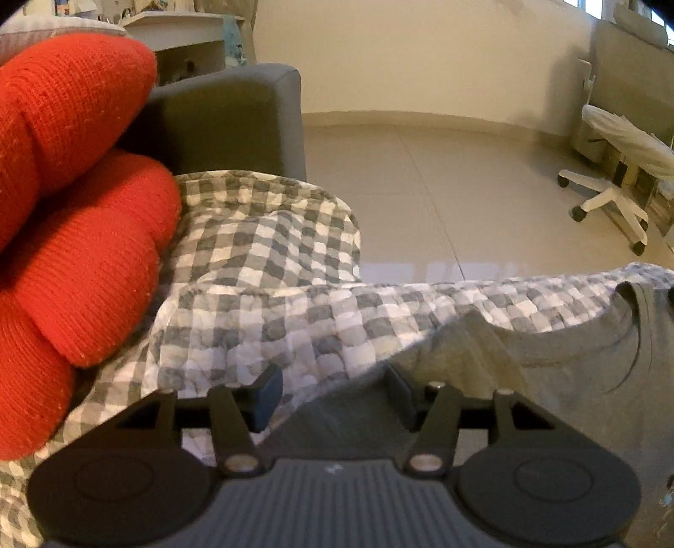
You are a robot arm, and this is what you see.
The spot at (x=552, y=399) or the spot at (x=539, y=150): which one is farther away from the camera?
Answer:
spot at (x=539, y=150)
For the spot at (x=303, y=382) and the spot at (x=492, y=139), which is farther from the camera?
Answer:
spot at (x=492, y=139)
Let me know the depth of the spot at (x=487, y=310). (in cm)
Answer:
19.8
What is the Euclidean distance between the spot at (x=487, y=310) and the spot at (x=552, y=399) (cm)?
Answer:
7.8
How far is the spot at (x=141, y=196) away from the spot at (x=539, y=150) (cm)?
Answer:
189.0
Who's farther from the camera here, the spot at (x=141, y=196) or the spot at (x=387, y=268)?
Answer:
spot at (x=387, y=268)
